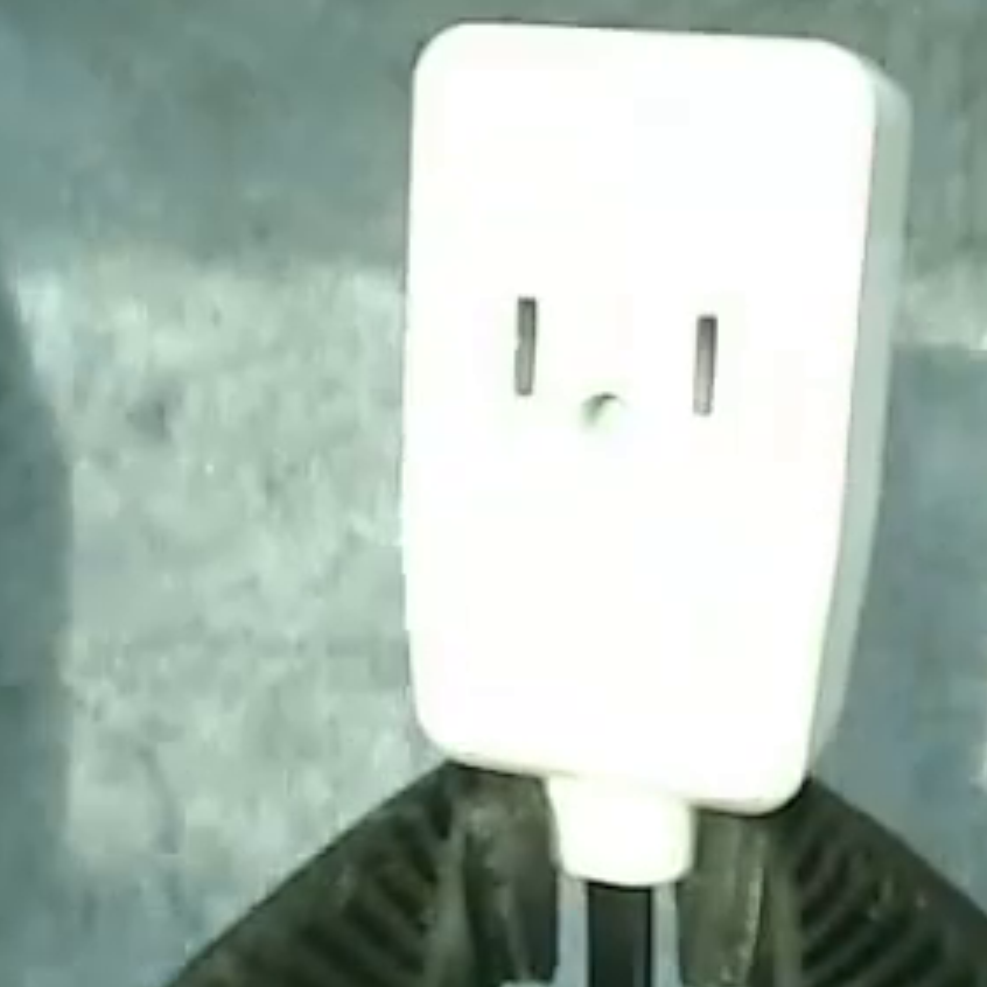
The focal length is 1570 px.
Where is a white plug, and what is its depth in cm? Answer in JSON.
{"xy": [656, 218], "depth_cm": 10.2}
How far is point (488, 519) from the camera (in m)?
0.108
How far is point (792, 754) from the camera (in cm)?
10.9
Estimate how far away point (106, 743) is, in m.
0.200
